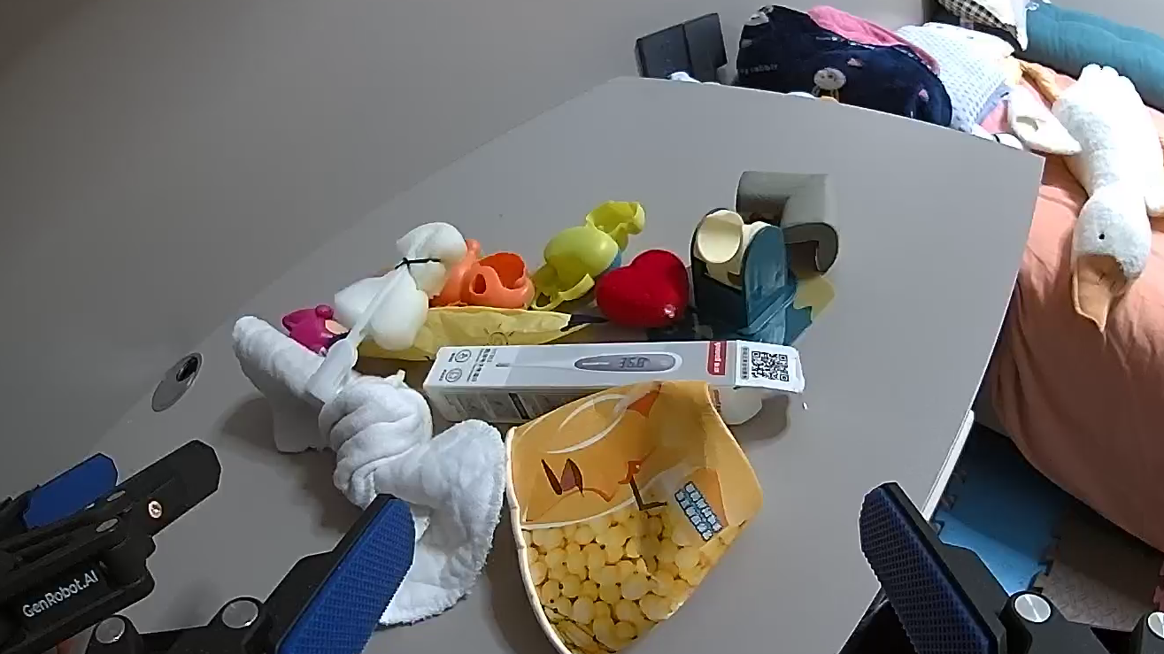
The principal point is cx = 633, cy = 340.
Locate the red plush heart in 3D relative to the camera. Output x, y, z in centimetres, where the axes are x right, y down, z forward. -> (0.5, -2.5, 26.3)
